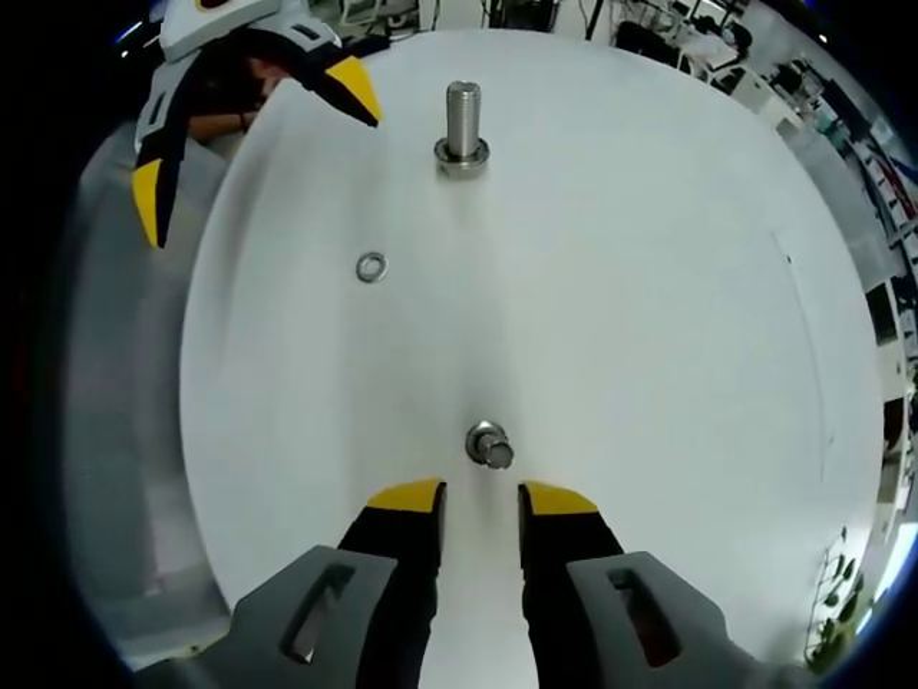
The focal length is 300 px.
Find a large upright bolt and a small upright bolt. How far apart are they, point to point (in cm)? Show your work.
Large upright bolt: pixel (461, 115), depth ≈ 13.5 cm
Small upright bolt: pixel (489, 445), depth ≈ 13.8 cm
Difference in the image plane ≈ 17.9 cm
Depth difference = 13.8 - 13.5 = 0.3 cm
Total distance = √(difference in the image plane² + depth difference²) = √(17.9² + 0.3²) = 17.9 cm
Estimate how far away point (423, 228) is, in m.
0.171
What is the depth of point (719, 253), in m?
0.177
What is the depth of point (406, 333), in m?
0.156
